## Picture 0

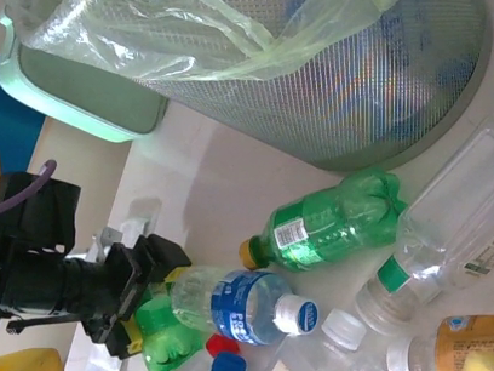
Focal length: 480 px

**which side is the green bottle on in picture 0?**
right

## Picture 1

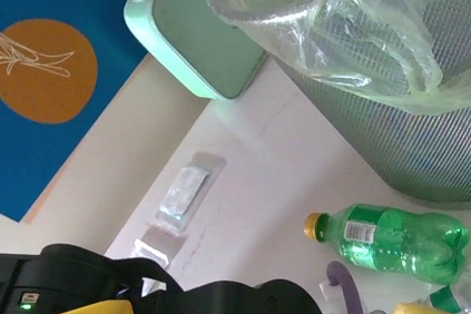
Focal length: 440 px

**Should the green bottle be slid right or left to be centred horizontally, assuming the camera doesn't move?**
left

